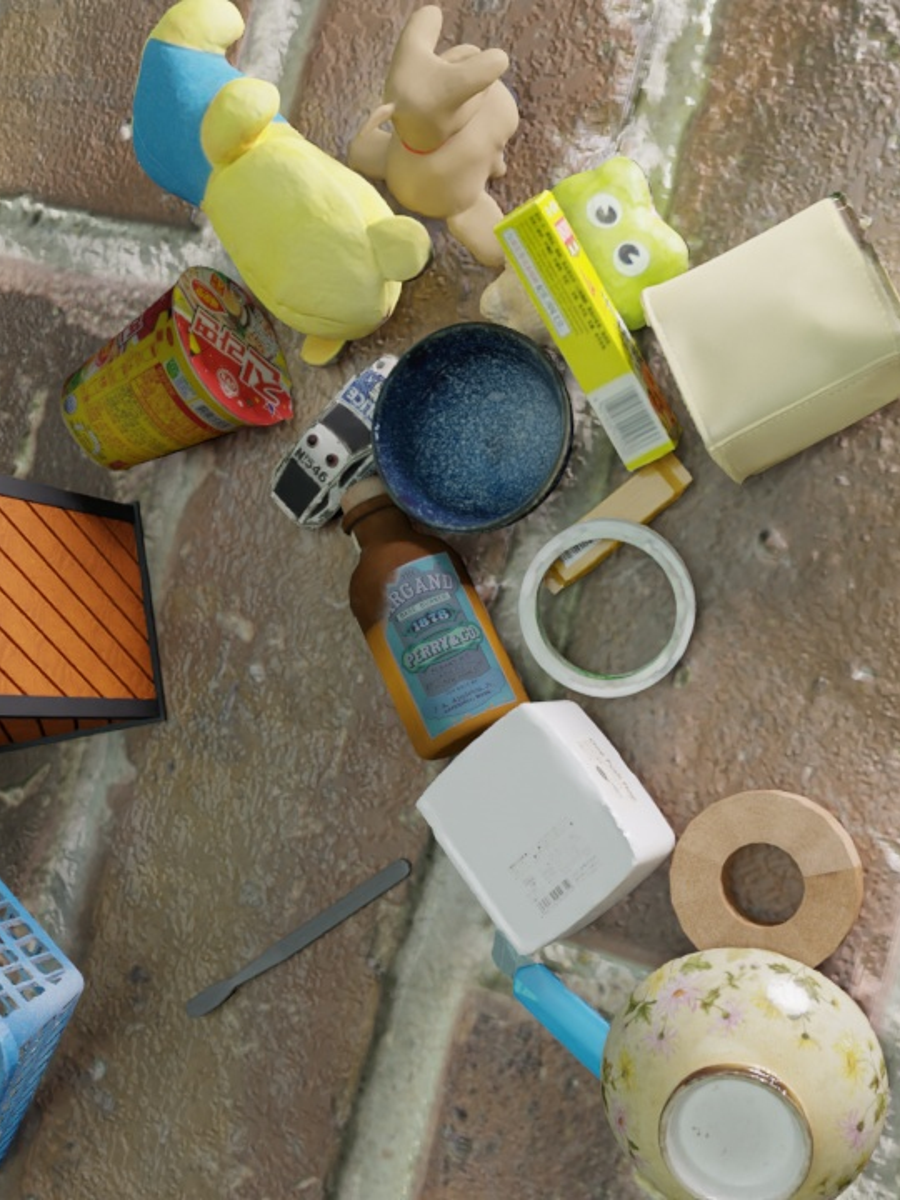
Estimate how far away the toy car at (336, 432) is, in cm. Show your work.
Endpoints: (398, 359), (277, 504)
Actual size ≈ 10.9 cm
Size in pixels = √((398 - 277)² + (504 - 359)²) = 189 px
Focal length ≈ 1530 px
Depth = focal length × actual size / size in pixels = 1530 × 10.9 / 189 = 88.2 cm
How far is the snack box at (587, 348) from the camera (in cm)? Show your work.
Endpoints: (520, 209), (659, 460)
Actual size ≈ 15.1 cm
Size in pixels = √((659 - 520)² + (460 - 209)²) = 287 px
Depth = focal length × actual size / size in pixels = 1530 × 15.1 / 287 = 80.5 cm
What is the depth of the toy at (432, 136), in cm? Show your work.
Endpoints: (348, 150), (504, 256)
Actual size ≈ 10.4 cm
Size in pixels = √((504 - 348)² + (256 - 150)²) = 189 px
Depth = focal length × actual size / size in pixels = 1530 × 10.4 / 189 = 84.2 cm
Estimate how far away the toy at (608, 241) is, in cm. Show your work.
Endpoints: (635, 161), (523, 333)
Actual size ≈ 11.2 cm
Size in pixels = √((635 - 523)² + (333 - 161)²) = 205 px
Depth = focal length × actual size / size in pixels = 1530 × 11.2 / 205 = 83.6 cm
